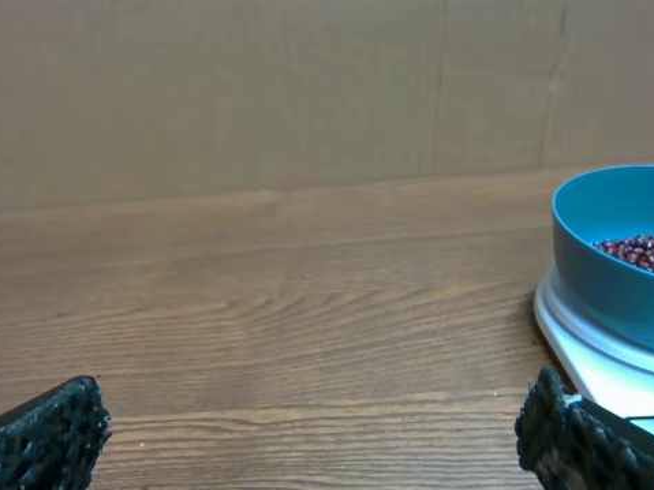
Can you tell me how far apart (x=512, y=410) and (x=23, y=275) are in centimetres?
48.2

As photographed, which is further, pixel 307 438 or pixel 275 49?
pixel 275 49

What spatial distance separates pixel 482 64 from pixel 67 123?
0.530 meters

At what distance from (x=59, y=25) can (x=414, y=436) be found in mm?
570

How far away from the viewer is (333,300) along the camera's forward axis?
1.288 ft

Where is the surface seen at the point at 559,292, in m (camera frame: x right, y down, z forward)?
(0.163, 0.034, 0.313)

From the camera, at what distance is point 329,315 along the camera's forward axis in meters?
0.374

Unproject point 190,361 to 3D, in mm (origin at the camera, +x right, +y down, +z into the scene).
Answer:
(-105, 89, 339)

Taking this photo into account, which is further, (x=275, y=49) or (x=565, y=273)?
(x=275, y=49)

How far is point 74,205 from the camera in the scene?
2.011 feet

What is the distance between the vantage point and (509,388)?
0.978 ft

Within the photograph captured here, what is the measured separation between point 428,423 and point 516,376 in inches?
3.03

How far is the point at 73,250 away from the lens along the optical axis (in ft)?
1.643

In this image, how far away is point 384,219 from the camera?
516 millimetres

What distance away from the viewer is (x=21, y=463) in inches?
2.77

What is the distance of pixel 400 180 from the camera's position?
60.7 centimetres

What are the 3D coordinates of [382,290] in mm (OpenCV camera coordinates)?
(50, 40, 400)

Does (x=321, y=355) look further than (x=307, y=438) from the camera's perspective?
Yes

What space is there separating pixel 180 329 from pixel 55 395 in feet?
0.994

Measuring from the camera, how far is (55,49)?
1.701 feet

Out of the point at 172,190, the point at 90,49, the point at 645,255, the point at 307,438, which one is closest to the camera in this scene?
the point at 307,438

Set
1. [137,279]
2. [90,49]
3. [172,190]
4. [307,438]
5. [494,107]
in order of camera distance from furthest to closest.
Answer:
[172,190]
[494,107]
[90,49]
[137,279]
[307,438]

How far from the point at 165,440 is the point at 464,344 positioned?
220 mm
